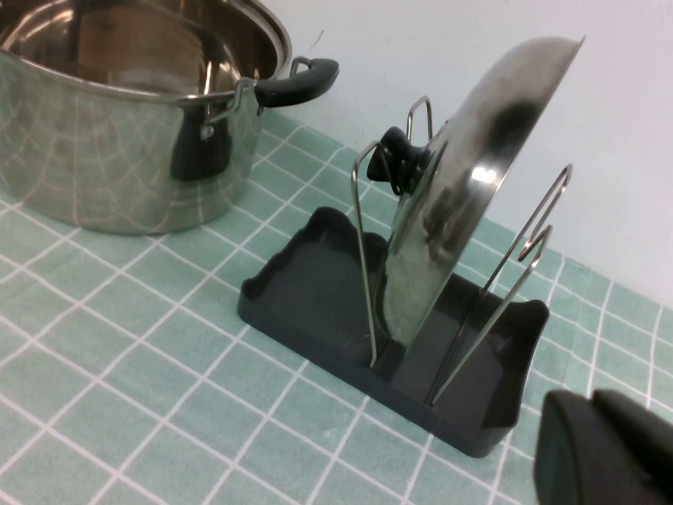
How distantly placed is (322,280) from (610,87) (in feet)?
0.925

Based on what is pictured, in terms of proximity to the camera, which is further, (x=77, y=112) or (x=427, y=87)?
(x=427, y=87)

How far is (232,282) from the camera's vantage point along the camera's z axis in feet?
1.554

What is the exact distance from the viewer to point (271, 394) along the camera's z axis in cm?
41.3

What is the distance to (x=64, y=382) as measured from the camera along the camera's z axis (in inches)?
14.90

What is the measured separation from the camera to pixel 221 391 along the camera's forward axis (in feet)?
1.324

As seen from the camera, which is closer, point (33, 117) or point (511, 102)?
point (511, 102)

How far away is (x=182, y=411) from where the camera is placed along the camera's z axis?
38.6 centimetres

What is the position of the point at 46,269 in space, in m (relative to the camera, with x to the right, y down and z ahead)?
(-0.194, 0.002, 0.433)

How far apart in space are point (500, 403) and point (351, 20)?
364 mm

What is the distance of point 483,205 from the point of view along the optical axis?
28.1 cm

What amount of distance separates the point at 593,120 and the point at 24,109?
1.432 ft

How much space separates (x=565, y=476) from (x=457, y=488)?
32.1 centimetres

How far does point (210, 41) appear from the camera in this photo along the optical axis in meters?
0.567

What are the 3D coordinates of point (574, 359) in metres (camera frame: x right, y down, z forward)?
(0.194, 0.075, 0.520)

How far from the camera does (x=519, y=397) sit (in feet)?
1.477

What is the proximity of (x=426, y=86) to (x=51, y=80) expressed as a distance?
33.7cm

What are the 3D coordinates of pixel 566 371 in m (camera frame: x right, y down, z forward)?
(0.182, 0.083, 0.506)

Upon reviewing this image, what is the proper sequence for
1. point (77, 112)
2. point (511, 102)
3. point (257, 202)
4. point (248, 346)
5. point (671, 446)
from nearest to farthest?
1. point (671, 446)
2. point (511, 102)
3. point (77, 112)
4. point (248, 346)
5. point (257, 202)

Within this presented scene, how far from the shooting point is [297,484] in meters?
0.373

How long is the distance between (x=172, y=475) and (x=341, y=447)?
103 mm

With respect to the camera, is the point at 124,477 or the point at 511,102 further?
the point at 124,477

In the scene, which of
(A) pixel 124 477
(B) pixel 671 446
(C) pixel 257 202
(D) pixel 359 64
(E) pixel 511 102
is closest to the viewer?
(B) pixel 671 446
